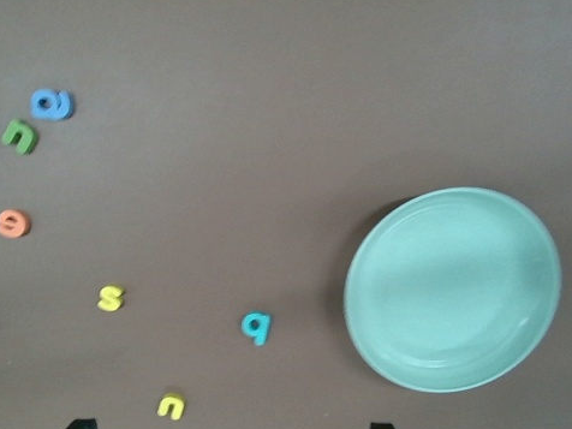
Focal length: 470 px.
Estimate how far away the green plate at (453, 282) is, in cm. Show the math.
Physical size: about 19.8 cm
Edges: (345, 289), (559, 289)
Apparent size = 559 - 345 = 214 px
Depth = focal length * physical size / apparent size = 470 * 19.8 / 214 = 43.5 cm
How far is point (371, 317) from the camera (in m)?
0.45
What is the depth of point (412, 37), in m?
0.39
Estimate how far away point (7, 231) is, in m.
0.43
